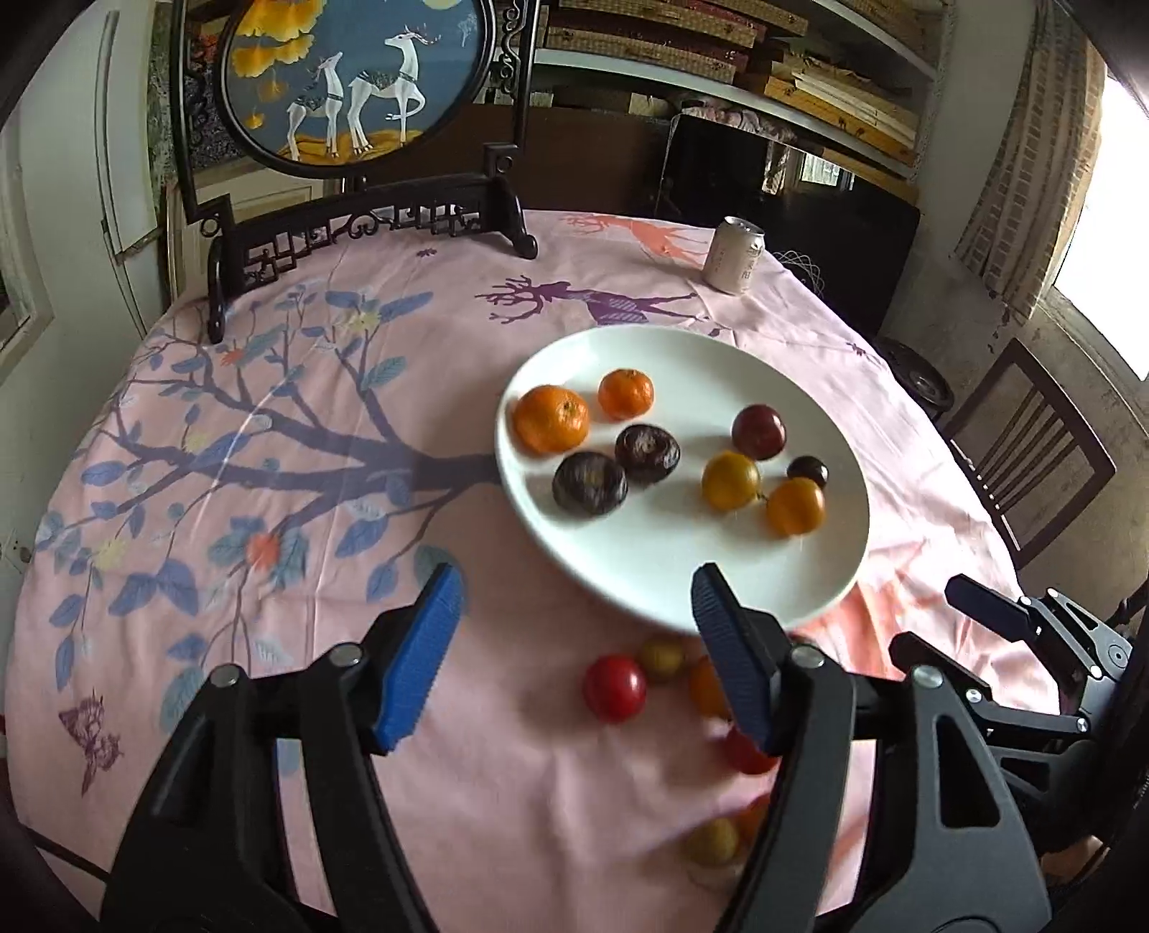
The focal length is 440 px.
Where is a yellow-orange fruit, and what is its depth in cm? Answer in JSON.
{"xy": [731, 479], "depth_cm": 24.9}
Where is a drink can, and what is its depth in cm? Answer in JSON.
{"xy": [735, 255], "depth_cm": 46.8}
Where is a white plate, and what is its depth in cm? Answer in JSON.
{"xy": [668, 575], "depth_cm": 23.2}
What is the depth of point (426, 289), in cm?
40.4
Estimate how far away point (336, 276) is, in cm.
40.8
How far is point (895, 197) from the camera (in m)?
0.977
